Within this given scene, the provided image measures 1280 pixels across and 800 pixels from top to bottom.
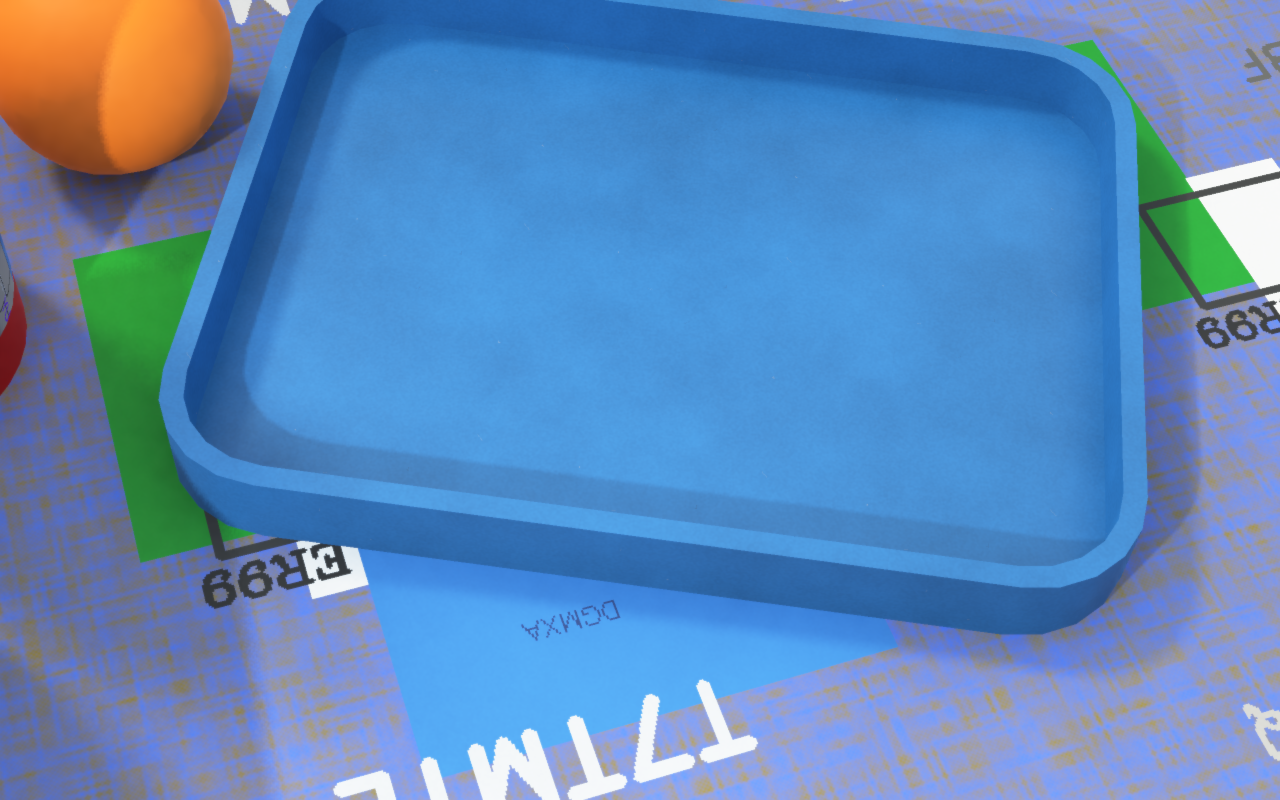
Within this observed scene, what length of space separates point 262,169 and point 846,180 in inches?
5.82

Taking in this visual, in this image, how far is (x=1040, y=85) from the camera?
1.713 ft

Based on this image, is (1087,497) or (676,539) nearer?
(676,539)

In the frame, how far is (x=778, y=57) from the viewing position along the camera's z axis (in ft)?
1.731

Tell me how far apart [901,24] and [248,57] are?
17.5 centimetres

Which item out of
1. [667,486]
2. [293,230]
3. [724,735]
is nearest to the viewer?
[724,735]

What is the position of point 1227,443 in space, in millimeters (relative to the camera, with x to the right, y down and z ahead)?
(139, 10, 465)

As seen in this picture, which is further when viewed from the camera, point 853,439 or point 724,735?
point 853,439

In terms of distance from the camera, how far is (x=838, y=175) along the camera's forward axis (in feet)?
1.667

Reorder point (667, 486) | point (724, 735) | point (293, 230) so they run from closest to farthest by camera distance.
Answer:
point (724, 735), point (667, 486), point (293, 230)

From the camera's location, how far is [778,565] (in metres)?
0.421

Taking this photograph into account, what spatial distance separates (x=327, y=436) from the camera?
1.481 ft

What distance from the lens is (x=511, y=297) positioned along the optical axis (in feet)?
1.571

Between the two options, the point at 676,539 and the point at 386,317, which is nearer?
the point at 676,539

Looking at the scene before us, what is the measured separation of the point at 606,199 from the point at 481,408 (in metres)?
0.073

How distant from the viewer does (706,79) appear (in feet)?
1.729

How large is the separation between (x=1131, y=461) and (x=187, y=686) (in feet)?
0.691

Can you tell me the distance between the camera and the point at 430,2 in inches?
20.79

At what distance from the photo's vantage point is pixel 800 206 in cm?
50.1

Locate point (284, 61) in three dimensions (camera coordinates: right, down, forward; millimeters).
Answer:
(-90, -86, 501)

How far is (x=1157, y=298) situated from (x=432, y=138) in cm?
18.9

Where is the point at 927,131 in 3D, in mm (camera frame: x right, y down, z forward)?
(76, -71, 519)

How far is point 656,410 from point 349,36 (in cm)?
14.8
